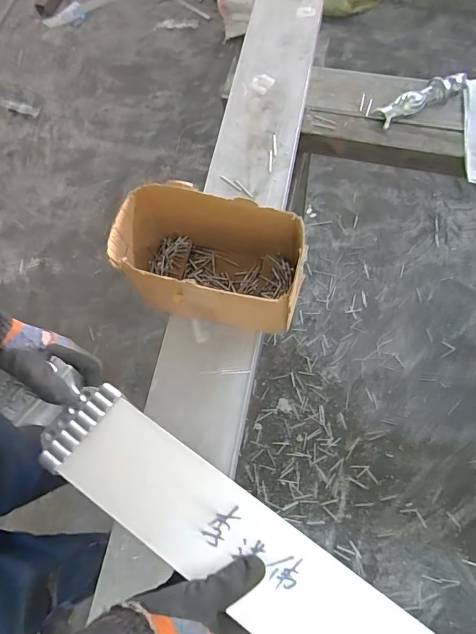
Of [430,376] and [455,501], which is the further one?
[430,376]

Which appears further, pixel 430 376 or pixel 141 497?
pixel 430 376

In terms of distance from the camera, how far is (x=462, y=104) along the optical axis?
2.777 feet

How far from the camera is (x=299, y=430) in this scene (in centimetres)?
121.7

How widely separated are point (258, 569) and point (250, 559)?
0.01m

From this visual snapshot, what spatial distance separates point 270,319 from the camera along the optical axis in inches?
23.97

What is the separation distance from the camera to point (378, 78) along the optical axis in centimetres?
89.2

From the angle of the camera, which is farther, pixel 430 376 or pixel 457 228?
pixel 457 228

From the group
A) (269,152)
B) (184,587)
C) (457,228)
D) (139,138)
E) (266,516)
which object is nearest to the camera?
(184,587)

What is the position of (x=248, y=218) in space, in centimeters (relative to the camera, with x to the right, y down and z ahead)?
(1.5, -13.6, 58.8)

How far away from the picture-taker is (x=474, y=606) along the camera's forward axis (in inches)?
40.18

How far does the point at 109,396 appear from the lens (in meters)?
0.48

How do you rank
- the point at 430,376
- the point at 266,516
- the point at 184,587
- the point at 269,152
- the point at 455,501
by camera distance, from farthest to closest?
the point at 430,376 → the point at 455,501 → the point at 269,152 → the point at 266,516 → the point at 184,587

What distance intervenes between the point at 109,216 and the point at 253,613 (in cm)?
136.2

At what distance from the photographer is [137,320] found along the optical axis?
1374 mm

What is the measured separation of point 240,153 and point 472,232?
38.75 inches

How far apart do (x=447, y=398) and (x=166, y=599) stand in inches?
42.19

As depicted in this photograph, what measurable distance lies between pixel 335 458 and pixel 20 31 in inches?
81.93

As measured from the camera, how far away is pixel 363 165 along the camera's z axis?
57.65 inches

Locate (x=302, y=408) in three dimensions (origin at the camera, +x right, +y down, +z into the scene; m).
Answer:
(0.193, 0.273, 1.240)

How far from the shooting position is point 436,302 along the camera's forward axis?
4.320ft

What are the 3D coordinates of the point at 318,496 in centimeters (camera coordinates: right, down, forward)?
(22.4, 50.0, 115.4)

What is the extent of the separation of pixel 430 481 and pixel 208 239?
3.066ft
